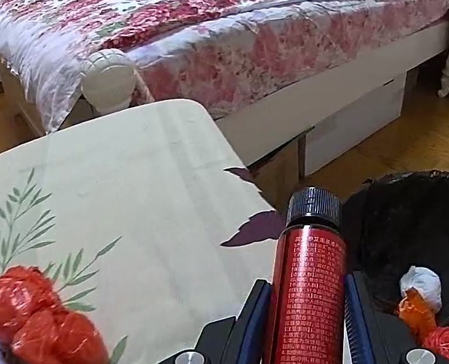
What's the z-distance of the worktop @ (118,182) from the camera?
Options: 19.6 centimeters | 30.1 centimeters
30.1 centimeters
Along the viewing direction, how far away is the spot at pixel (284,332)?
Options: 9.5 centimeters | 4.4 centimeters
9.5 centimeters
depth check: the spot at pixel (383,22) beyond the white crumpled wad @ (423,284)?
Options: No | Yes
Yes
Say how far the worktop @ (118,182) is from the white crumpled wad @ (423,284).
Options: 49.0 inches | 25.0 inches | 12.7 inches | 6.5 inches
12.7 inches
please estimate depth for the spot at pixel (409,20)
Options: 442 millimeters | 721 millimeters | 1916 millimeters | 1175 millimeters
1175 millimeters
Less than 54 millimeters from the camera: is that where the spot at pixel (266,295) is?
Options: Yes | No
No
